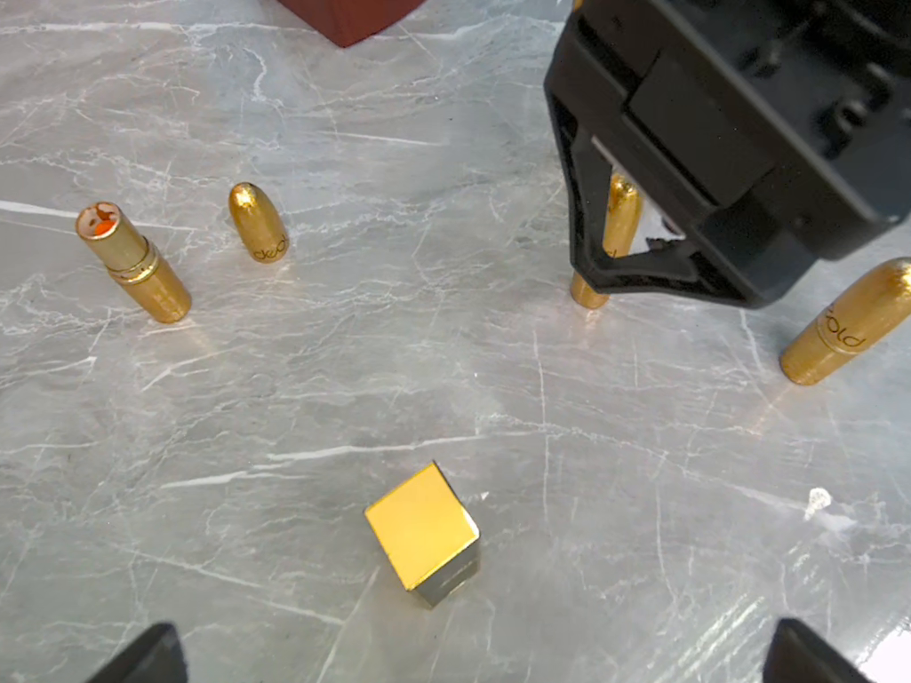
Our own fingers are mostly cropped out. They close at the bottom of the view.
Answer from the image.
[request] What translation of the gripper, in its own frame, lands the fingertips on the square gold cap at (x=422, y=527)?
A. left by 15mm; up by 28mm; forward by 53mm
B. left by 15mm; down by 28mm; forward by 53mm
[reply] B
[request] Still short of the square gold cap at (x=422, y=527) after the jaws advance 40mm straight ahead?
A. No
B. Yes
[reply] B
